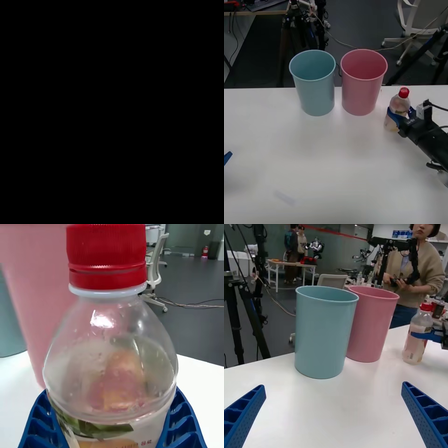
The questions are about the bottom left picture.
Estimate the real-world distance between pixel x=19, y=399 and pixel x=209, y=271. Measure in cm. 479.5
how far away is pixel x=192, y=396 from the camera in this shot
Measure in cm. 25.7
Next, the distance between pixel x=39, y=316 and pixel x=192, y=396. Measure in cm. 22.4
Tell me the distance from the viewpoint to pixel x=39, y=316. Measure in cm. 18.6
